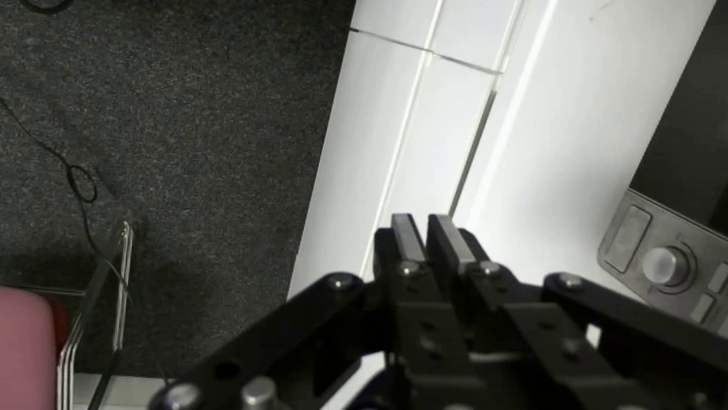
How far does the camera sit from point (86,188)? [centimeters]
134.4 centimeters
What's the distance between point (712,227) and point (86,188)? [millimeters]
1396 millimeters
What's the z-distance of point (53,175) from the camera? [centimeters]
131.0 centimeters
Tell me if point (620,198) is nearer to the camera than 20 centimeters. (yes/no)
No
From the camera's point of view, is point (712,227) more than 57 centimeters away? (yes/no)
No
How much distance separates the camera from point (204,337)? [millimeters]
1630 millimeters
